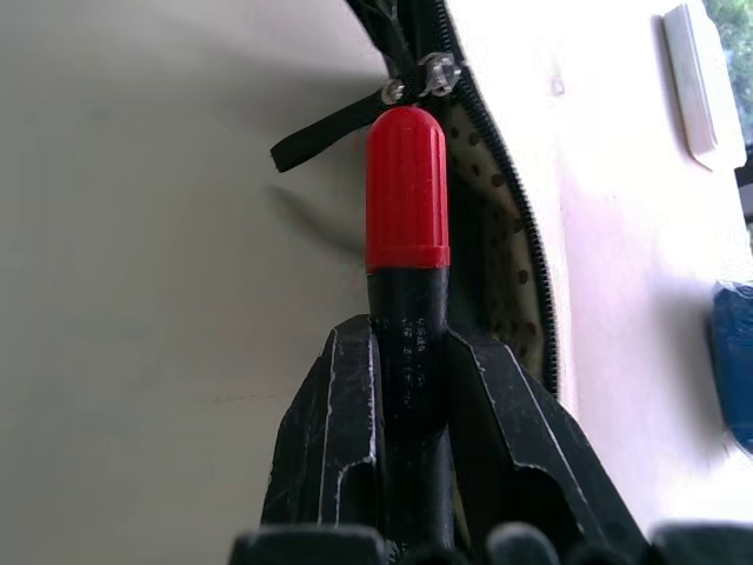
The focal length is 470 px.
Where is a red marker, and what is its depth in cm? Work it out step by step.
Pixel: (406, 190)
Edge pixels: (376, 333), (444, 333)
Apparent size = 444 − 376 = 68 px
Physical size ≈ 1.3 cm
Distance from the camera = focal length × physical size ÷ apparent size = 470 × 1.3 ÷ 68 = 9.0 cm
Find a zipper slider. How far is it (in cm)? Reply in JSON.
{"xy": [435, 73], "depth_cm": 13.5}
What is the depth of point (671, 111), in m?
0.454
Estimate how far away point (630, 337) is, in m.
0.323
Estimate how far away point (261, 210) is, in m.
0.180
